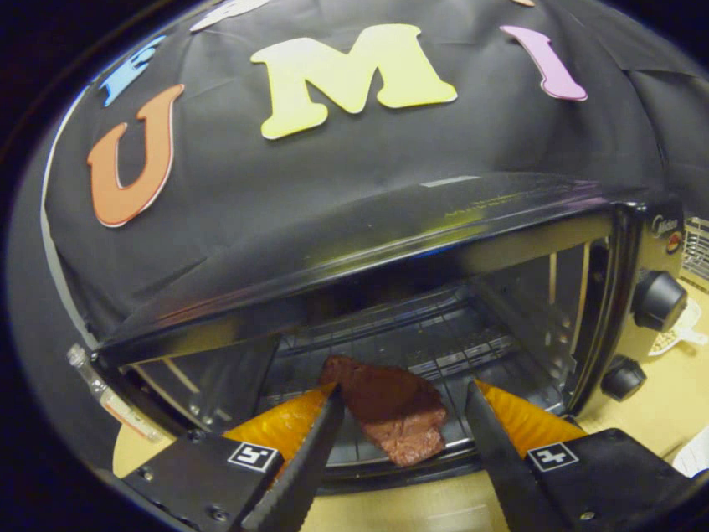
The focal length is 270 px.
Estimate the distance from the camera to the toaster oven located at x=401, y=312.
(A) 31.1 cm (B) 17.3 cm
A
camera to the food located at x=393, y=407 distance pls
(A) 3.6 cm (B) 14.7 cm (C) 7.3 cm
B
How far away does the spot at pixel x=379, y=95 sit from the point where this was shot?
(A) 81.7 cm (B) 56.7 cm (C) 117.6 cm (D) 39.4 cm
D
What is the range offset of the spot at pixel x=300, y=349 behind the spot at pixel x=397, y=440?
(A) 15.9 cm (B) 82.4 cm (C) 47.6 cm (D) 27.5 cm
A
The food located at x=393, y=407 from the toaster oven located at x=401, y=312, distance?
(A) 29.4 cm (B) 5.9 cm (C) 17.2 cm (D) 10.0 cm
C
